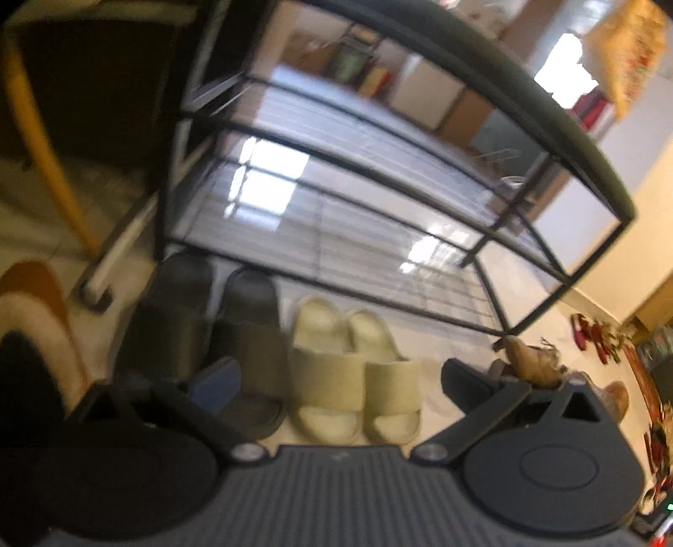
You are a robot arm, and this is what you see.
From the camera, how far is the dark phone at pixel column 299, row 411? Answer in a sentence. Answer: I don't see any dark phone in this image.
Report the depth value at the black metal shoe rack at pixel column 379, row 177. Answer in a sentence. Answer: In camera coordinates, the black metal shoe rack at pixel column 379, row 177 has a depth of 380 millimeters.
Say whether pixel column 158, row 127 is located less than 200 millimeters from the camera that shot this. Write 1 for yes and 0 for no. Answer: 0
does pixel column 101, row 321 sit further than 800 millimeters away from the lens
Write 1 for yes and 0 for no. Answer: 0
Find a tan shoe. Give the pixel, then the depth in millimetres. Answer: column 534, row 358, 525 millimeters
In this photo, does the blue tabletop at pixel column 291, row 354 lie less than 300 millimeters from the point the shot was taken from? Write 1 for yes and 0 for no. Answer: This photo doesn't show any blue tabletop.
